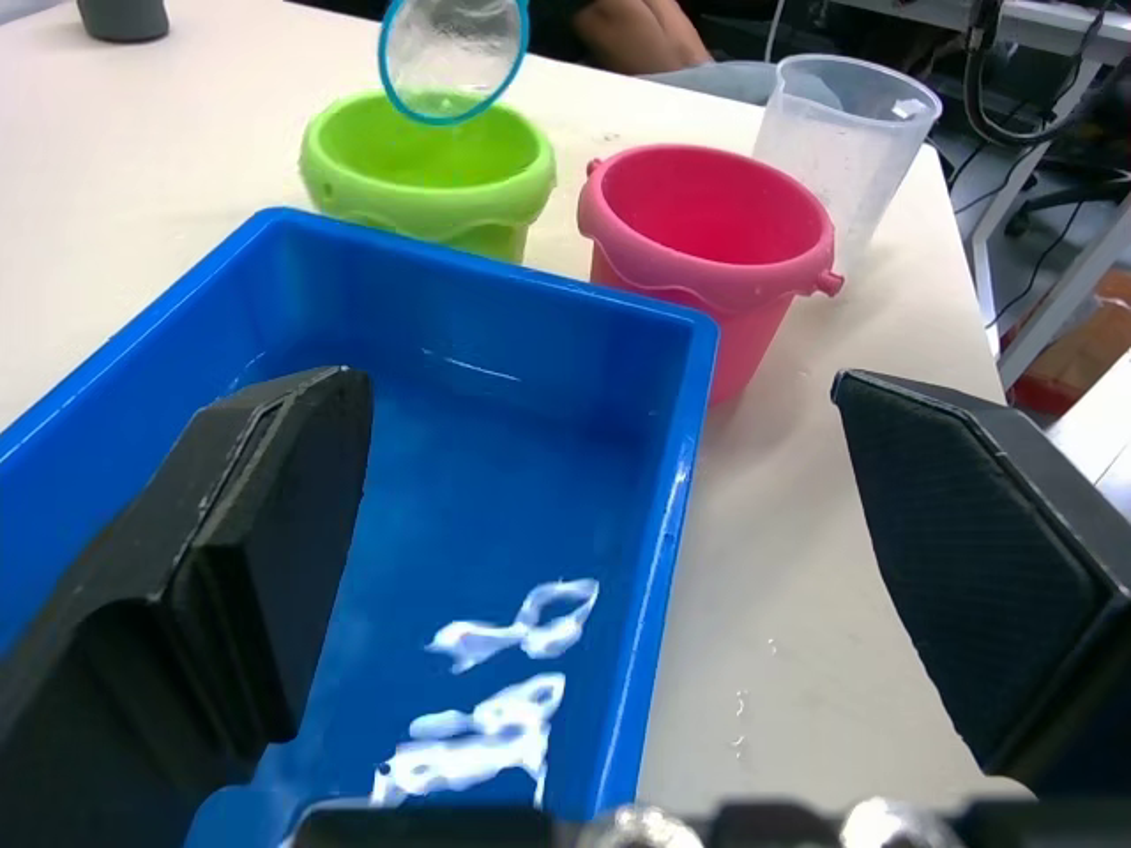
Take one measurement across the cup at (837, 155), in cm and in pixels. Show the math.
True size ≈ 9.0 cm
Endpoints: (763, 115), (897, 188)
Apparent size = √((897 − 763)² + (188 − 115)²) = 153 px
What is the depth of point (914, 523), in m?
0.080
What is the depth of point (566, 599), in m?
0.249
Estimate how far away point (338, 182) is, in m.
0.294
